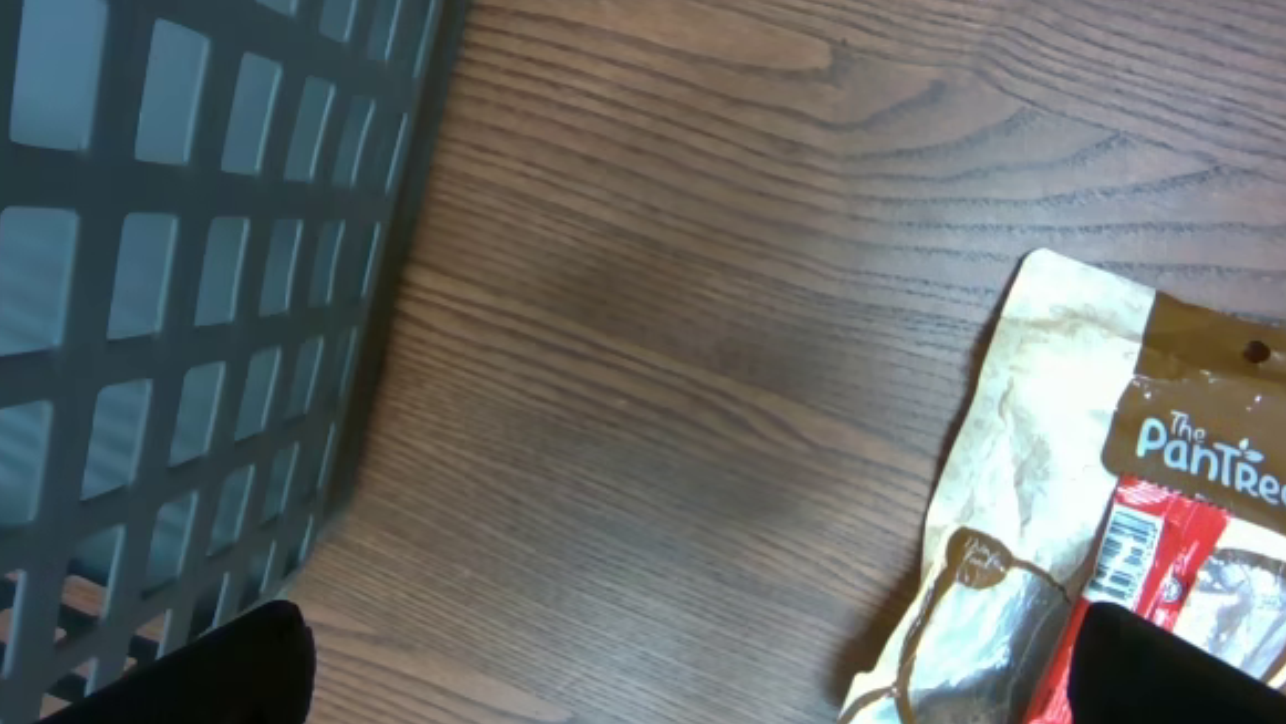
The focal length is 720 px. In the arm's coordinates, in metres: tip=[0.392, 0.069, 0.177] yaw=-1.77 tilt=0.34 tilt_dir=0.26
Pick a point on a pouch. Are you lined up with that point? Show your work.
Pouch: at (1141, 521)
Where the gripper would land: (752, 409)
Offset right in the image ~ 0.127 m
Offset up in the image ~ -0.026 m
Image right, in the arm's axes = (cos(yaw), sin(yaw)) = (cos(-1.77), sin(-1.77)) = (-0.198, -0.980)
Image up, in the arm's axes = (-sin(yaw), cos(yaw)) = (0.980, -0.198)
Move = offset right * image right + offset up * image up = 0.127 * (-0.198, -0.980) + (-0.026) * (0.980, -0.198) = (-0.051, -0.119) m
Target = tip + move = (0.392, 0.069) + (-0.051, -0.119) = (0.341, -0.050) m
Distance to move = sqrt((-0.051)**2 + (-0.119)**2) = 0.129 m
Lined up (within 0.02 m)? 0.129 >= 0.02, so no
